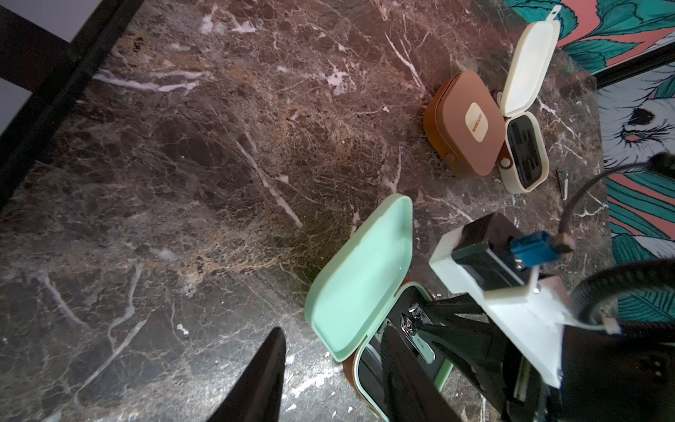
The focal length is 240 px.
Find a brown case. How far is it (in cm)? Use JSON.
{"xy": [469, 155], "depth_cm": 28.1}
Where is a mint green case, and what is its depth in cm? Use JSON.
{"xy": [348, 328], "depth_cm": 18.8}
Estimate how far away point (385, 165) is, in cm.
25.7
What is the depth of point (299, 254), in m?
0.205
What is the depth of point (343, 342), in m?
0.188
